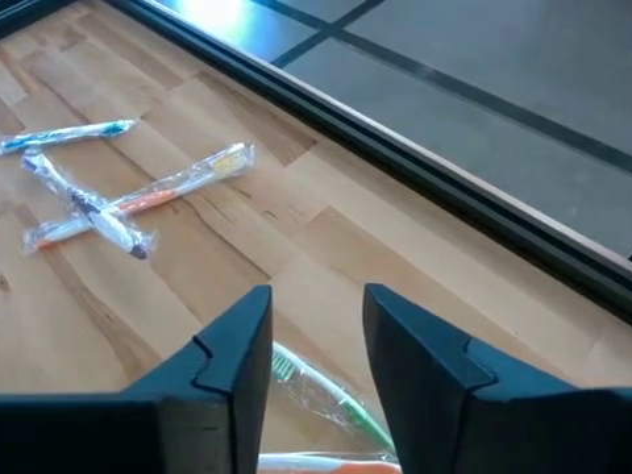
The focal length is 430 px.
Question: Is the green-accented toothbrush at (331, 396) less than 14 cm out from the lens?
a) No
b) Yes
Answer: a)

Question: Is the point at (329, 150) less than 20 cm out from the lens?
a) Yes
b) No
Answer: b)

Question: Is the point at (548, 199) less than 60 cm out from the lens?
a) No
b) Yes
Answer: a)

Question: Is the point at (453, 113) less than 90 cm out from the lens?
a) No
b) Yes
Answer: a)

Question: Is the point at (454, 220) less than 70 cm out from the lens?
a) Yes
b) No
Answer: a)

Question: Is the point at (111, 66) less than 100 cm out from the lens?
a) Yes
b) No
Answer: a)

